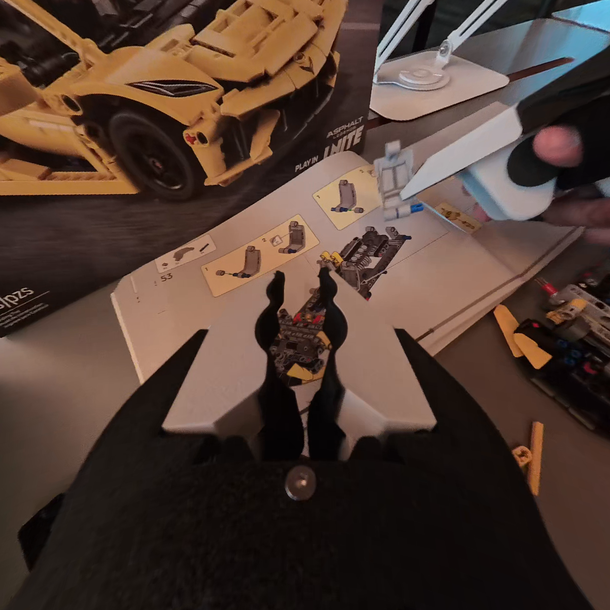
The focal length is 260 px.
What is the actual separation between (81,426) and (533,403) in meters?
0.287

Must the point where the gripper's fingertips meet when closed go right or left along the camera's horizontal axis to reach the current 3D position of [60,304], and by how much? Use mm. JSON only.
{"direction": "left", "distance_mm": 196}

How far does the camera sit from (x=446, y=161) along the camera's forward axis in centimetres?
14.9

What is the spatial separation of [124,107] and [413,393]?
21.5cm

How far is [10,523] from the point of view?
0.140 m

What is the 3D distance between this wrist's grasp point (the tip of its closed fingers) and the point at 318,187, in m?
0.131

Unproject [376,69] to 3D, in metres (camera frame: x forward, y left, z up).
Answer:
(0.367, -0.102, 0.338)

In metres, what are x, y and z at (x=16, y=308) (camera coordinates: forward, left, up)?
(0.187, 0.211, -0.002)

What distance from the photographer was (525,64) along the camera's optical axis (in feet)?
1.362

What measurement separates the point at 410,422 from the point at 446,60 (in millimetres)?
579

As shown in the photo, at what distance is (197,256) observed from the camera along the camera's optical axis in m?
0.230

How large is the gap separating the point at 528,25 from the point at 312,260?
0.735 metres

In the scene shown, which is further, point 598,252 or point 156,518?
point 598,252

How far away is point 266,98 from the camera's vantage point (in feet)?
0.648

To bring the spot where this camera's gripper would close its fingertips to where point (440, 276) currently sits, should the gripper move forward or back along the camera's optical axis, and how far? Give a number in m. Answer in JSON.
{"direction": "forward", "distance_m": 0.044}

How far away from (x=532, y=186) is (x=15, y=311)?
1.148 feet

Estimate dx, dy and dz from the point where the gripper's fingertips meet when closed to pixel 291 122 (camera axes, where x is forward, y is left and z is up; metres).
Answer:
(0.070, 0.012, 0.144)

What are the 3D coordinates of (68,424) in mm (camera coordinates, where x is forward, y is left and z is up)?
(165, 152, -77)

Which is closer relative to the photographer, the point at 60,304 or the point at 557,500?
the point at 557,500

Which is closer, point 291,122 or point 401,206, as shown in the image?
point 401,206

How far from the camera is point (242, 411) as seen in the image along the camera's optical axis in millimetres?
67

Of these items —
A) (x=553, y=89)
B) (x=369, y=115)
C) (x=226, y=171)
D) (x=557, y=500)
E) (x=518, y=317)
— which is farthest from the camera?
(x=369, y=115)

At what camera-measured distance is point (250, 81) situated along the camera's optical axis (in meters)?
0.184

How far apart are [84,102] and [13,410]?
0.650ft

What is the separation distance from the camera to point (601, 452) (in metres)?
0.146

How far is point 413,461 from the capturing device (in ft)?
0.186

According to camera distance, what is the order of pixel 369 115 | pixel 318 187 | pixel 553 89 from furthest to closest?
pixel 369 115
pixel 318 187
pixel 553 89
